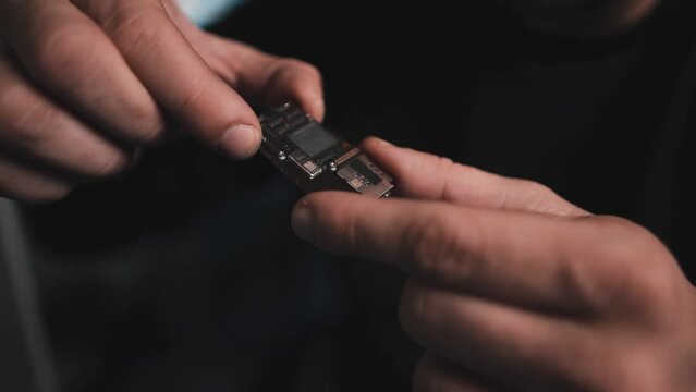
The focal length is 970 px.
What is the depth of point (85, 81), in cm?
21.7
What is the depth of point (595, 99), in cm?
30.6
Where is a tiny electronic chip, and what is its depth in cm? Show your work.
Position in the image: (318, 155)
Edge pixels: (259, 119), (389, 194)
Size in the image = √((389 − 259)² + (194 − 119)²) = 150 px
True size ≈ 3.6 cm
Distance = focal length × true size ÷ size in the image = 970 × 3.6 ÷ 150 = 23.3 cm
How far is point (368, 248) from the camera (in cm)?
19.7
